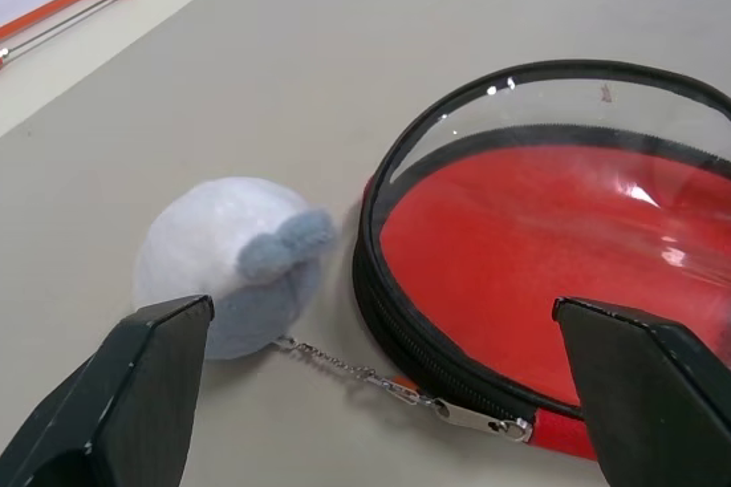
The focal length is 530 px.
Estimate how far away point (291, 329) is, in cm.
22.3
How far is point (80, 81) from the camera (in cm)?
41.6
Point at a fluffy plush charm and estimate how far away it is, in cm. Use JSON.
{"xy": [240, 240], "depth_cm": 19.4}
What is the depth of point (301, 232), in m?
0.198
